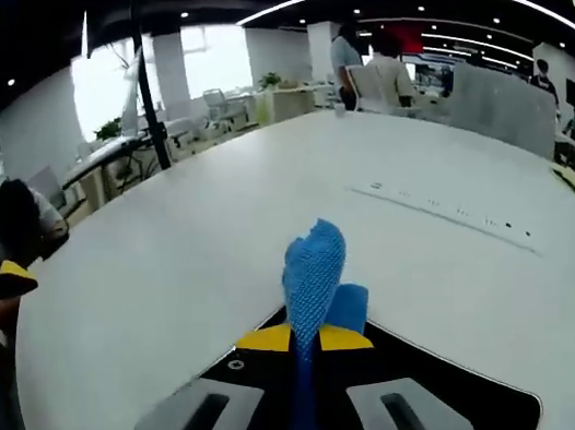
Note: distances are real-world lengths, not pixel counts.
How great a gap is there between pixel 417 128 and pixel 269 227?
1.971 ft

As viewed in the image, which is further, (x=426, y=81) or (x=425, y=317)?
(x=426, y=81)

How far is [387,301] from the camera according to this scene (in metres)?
0.159

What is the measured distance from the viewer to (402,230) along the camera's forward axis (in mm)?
224

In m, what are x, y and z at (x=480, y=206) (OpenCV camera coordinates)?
(0.264, -0.014, 0.235)

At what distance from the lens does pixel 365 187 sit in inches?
12.25

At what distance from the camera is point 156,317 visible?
171mm

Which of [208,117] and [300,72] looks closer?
[208,117]

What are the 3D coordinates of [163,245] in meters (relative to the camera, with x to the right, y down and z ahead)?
(-0.159, 0.037, 0.263)

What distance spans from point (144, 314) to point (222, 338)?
0.089m

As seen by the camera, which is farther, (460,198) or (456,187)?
(456,187)

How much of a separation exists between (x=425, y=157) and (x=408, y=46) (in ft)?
8.029

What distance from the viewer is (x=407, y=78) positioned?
137.5 centimetres

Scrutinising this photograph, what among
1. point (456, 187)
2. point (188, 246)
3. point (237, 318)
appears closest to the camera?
point (237, 318)

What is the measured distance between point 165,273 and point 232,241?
84 millimetres

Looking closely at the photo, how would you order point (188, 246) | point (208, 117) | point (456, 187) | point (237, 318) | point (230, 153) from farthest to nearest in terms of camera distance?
point (208, 117)
point (230, 153)
point (456, 187)
point (188, 246)
point (237, 318)

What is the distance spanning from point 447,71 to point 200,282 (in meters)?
6.689

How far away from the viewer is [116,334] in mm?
152

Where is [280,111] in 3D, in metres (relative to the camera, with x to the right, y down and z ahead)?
(-0.118, -1.651, 3.429)

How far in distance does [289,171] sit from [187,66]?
4671 mm

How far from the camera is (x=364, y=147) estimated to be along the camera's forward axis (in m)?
0.452

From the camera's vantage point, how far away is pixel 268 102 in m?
3.319

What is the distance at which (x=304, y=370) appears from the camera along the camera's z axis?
0.079m
